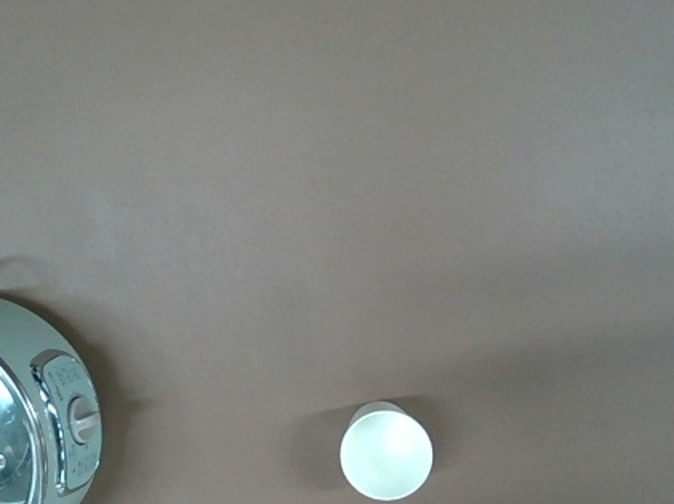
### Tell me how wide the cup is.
7.7 cm

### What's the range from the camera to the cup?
51.6 cm

